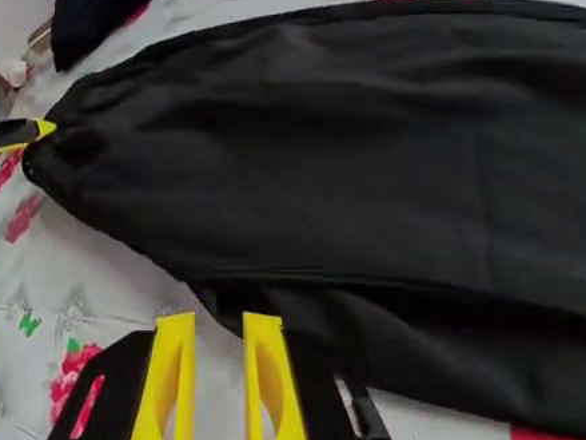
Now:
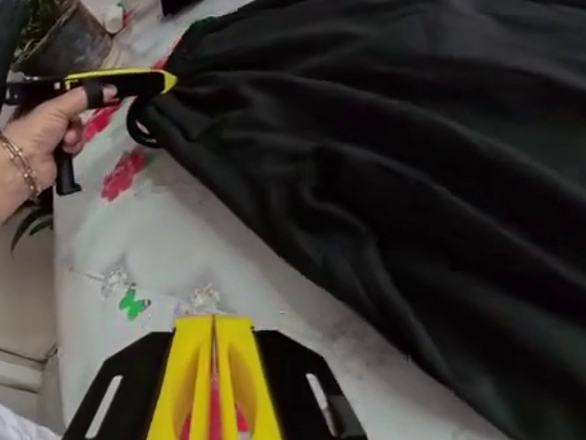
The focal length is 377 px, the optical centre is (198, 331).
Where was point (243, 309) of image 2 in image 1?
[102, 313]
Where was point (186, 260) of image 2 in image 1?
[65, 283]
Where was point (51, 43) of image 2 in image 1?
out of view
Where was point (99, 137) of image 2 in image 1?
[6, 185]
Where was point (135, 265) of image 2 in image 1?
[30, 293]
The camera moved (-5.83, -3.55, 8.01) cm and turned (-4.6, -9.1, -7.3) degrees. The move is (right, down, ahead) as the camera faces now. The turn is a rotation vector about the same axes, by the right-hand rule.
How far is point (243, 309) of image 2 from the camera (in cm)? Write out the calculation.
In image 1: (102, 313)
Lens distortion: small
With the camera's turn undone = (102, 313) rotated by (4.6, 9.1, 7.3) degrees = (168, 275)
Parallax in x = 168 - 243 = -75 px
Pixels from centre = 168 - 198 = -30 px
Depth = (focal length · move right - pixels from centre · move ahead) / parallax = (377 · (-5.83) - (-30) · 8.01) / (-75) = (-2197.91 - (-240.3)) / (-75) = -1957.61 / (-75) = 26.1 cm
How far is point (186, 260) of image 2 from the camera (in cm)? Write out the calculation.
In image 1: (65, 283)
Lens distortion: too large to triangulate
Estimated depth ≈ 30.8 cm
